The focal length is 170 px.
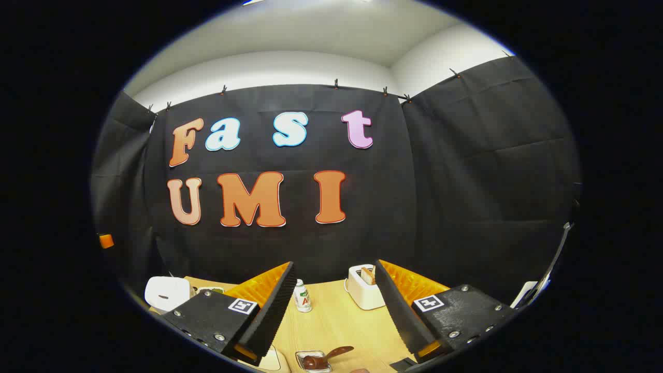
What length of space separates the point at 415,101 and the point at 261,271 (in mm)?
1582

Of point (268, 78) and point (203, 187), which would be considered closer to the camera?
point (203, 187)

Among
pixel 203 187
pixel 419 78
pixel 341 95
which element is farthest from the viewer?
pixel 419 78

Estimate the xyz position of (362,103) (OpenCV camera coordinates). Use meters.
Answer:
(0.191, -0.639, 0.921)

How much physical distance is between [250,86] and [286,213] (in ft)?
3.198

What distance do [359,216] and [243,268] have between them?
750mm

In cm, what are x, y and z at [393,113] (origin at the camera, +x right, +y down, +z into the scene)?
(42.1, -60.5, 97.0)

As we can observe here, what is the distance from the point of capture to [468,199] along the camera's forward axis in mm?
607

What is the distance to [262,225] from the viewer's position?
0.772m

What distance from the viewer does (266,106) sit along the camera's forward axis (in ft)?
2.586

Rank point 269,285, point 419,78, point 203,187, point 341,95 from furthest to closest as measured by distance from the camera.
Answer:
point 419,78 > point 341,95 > point 203,187 > point 269,285

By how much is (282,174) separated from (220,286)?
82.1cm

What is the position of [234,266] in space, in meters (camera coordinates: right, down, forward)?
(-0.556, 0.486, 0.726)

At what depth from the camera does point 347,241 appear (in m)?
0.878

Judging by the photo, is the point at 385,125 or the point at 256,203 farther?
the point at 385,125

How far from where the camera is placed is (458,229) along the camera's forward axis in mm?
641

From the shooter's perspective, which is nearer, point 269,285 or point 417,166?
point 269,285

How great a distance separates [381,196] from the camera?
0.924 metres

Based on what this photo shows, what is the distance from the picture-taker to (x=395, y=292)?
0.277 ft

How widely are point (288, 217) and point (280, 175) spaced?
240 millimetres

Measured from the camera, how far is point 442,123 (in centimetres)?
73.3

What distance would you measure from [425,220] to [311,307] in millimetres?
811

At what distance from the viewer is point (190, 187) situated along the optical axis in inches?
26.46
